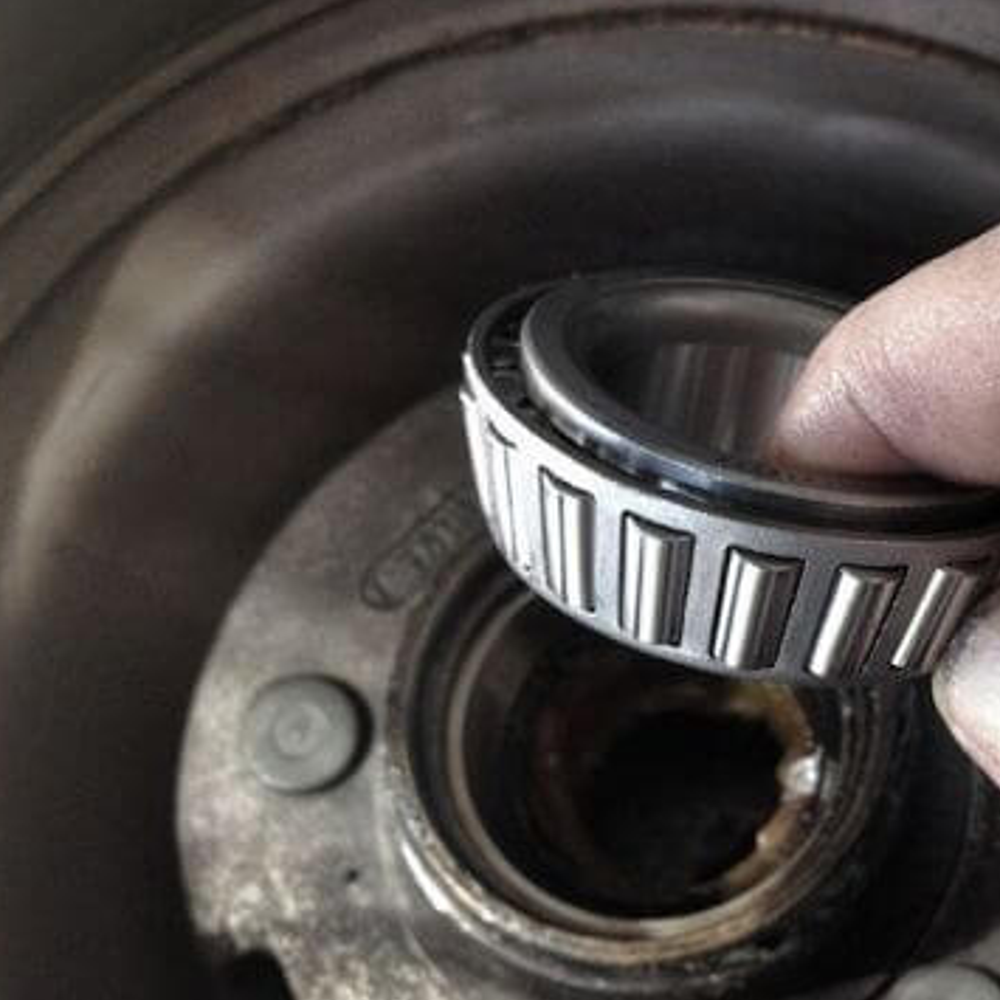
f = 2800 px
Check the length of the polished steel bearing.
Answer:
Around 2.4 inches.
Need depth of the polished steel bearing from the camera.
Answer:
Around 11.6 inches.
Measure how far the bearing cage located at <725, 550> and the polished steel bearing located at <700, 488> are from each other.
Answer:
Around 0.3 inches.
